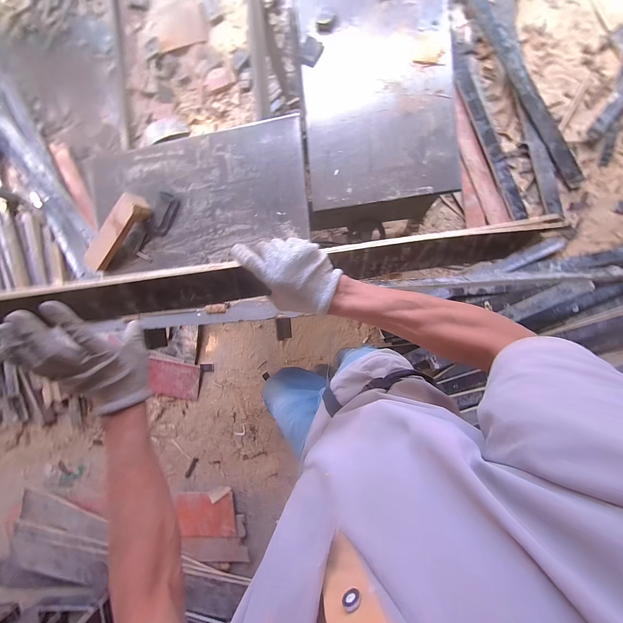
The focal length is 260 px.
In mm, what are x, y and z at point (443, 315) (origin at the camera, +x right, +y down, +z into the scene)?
(169, 5, 338)

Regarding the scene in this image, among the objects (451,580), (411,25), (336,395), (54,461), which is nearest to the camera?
(451,580)

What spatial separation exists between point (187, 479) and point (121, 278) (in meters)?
1.901

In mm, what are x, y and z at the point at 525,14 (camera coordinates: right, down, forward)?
(1005, -1396, 1242)

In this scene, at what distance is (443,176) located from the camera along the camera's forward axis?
0.690 m

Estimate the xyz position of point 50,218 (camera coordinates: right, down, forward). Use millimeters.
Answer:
(-1756, -623, 1776)

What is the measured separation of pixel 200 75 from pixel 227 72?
0.099 metres

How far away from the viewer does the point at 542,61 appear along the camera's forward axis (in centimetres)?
127.2

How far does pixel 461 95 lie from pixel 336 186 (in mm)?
1027

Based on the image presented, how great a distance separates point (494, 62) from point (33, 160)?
8.916 ft

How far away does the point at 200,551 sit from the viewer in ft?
5.369

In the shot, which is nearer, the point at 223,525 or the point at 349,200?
the point at 349,200

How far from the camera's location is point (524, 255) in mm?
1333

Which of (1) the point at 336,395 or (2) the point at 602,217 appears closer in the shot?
(1) the point at 336,395

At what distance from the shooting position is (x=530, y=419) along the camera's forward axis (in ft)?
0.598

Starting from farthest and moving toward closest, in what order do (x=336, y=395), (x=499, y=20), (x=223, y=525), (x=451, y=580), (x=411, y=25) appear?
1. (x=223, y=525)
2. (x=499, y=20)
3. (x=411, y=25)
4. (x=336, y=395)
5. (x=451, y=580)

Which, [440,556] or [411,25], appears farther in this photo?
[411,25]

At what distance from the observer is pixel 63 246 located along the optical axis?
1.755 m

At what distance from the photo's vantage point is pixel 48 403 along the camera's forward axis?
1.820 metres

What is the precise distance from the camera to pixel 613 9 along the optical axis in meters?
1.167

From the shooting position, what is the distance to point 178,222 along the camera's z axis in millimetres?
841

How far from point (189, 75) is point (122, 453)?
111.8cm

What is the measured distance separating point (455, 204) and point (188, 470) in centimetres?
227.6
